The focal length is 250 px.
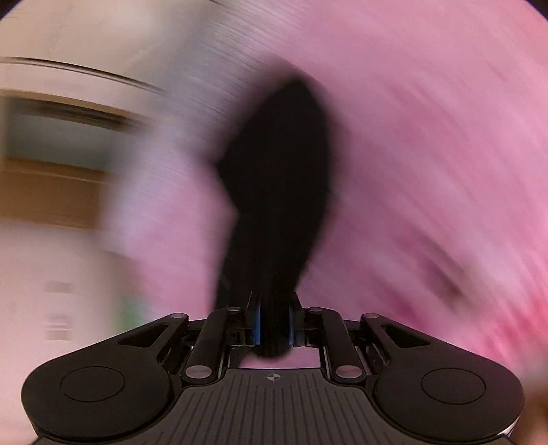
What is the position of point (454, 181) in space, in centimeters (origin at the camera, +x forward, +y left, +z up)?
(25.2, -22.3, 6.8)

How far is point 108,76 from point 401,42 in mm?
1914

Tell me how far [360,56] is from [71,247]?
2244 millimetres

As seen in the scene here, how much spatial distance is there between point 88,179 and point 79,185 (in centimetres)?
10.7

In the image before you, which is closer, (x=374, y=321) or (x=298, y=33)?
(x=374, y=321)

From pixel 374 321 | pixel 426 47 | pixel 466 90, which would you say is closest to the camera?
pixel 374 321

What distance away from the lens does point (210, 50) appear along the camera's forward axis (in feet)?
1.845

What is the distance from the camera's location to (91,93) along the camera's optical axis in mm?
1309

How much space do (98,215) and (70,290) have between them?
627 mm

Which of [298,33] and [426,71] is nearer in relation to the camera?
[426,71]

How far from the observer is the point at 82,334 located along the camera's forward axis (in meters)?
1.357

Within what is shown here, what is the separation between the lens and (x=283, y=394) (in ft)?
0.165

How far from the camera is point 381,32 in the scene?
0.328 metres

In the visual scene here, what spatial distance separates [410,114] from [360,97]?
10.1cm

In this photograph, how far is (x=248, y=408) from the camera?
46mm

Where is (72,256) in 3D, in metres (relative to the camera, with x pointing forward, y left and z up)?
(1.579, 1.613, -0.163)

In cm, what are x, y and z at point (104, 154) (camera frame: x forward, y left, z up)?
(242.4, 199.8, 96.8)

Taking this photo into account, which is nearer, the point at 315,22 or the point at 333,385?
the point at 333,385

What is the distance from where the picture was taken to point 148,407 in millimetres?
41

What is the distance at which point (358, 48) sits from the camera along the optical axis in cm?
36.7

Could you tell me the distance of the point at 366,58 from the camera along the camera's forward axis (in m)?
0.356

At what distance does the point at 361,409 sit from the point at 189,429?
0.119 feet

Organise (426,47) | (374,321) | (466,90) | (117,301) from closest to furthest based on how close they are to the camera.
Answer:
(374,321), (466,90), (426,47), (117,301)
